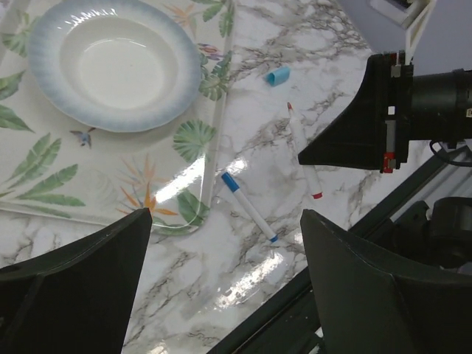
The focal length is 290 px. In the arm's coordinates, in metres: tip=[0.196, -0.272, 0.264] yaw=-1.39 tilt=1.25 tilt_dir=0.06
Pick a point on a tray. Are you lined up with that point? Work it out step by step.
Tray: at (44, 199)
Going straight down, the gripper lands at: (167, 258)
Error right in the image: about -0.149 m
Error up in the image: about 0.063 m
Image right, in the arm's axes = (cos(yaw), sin(yaw)) = (cos(-1.39), sin(-1.39)) = (0.180, -0.984)
Image up, in the arm's axes = (-sin(yaw), cos(yaw)) = (0.984, 0.180)
Move = error right * image right + error up * image up = -0.149 * (0.180, -0.984) + 0.063 * (0.984, 0.180) = (0.035, 0.158) m
Goal = tip + move = (0.196, -0.272) + (0.035, 0.158) = (0.231, -0.114) m
Distance to move = sqrt(0.035^2 + 0.158^2) = 0.162 m
Lined up (within 0.02 m)? 0.162 >= 0.02, so no
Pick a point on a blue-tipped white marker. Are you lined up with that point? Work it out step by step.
Blue-tipped white marker: at (248, 209)
Going straight down, the gripper lands at: (167, 258)
Error right in the image: about 0.108 m
Error up in the image: about 0.072 m
Image right, in the arm's axes = (cos(yaw), sin(yaw)) = (cos(-1.39), sin(-1.39)) = (0.180, -0.984)
Image up, in the arm's axes = (-sin(yaw), cos(yaw)) = (0.984, 0.180)
Move = error right * image right + error up * image up = 0.108 * (0.180, -0.984) + 0.072 * (0.984, 0.180) = (0.090, -0.093) m
Goal = tip + move = (0.196, -0.272) + (0.090, -0.093) = (0.286, -0.365) m
Distance to move = sqrt(0.090^2 + (-0.093)^2) = 0.129 m
Lined up (within 0.02 m)? 0.129 >= 0.02, so no
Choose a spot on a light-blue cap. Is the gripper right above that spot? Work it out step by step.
Light-blue cap: at (279, 76)
Going straight down, the gripper lands at: (167, 258)
Error right in the image: about 0.160 m
Error up in the image: about 0.305 m
Image right, in the arm's axes = (cos(yaw), sin(yaw)) = (cos(-1.39), sin(-1.39)) = (0.180, -0.984)
Image up, in the arm's axes = (-sin(yaw), cos(yaw)) = (0.984, 0.180)
Move = error right * image right + error up * image up = 0.160 * (0.180, -0.984) + 0.305 * (0.984, 0.180) = (0.329, -0.103) m
Goal = tip + move = (0.196, -0.272) + (0.329, -0.103) = (0.525, -0.375) m
Distance to move = sqrt(0.329^2 + (-0.103)^2) = 0.345 m
Lined up (within 0.02 m)? 0.345 >= 0.02, so no
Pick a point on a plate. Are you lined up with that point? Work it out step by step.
Plate: at (40, 73)
Going straight down, the gripper lands at: (167, 258)
Error right in the image: about -0.169 m
Error up in the image: about 0.202 m
Image right, in the arm's axes = (cos(yaw), sin(yaw)) = (cos(-1.39), sin(-1.39)) = (0.180, -0.984)
Image up, in the arm's axes = (-sin(yaw), cos(yaw)) = (0.984, 0.180)
Move = error right * image right + error up * image up = -0.169 * (0.180, -0.984) + 0.202 * (0.984, 0.180) = (0.168, 0.203) m
Goal = tip + move = (0.196, -0.272) + (0.168, 0.203) = (0.364, -0.069) m
Distance to move = sqrt(0.168^2 + 0.203^2) = 0.264 m
Lined up (within 0.02 m)? 0.264 >= 0.02, so no
